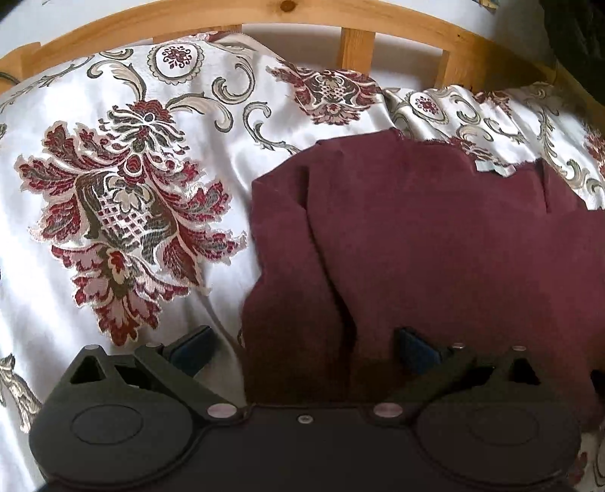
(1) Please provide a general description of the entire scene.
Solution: A plain dark red fabric item lies on a shiny white cloth decorated with ornate floral motifs. A curved wooden rail with slats stands behind the cloth, and black gripper hardware occupies the bottom of the view.
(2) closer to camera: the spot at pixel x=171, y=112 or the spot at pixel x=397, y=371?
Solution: the spot at pixel x=397, y=371
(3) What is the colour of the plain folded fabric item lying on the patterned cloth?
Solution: The plain folded fabric item is maroon.
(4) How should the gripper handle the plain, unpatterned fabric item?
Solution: It should pinch a raised fold of the fabric gently and lift slowly, taking care not to catch the patterned cloth beneath.
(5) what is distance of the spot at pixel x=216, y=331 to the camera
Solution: approx. 147 millimeters
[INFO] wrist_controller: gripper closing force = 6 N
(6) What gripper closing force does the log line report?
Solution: The log line reports a gripper closing force of 6 N.
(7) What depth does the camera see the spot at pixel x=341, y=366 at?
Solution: approx. 141 millimeters
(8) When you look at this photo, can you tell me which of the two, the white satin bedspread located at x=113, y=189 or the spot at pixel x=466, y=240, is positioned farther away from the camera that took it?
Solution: the spot at pixel x=466, y=240
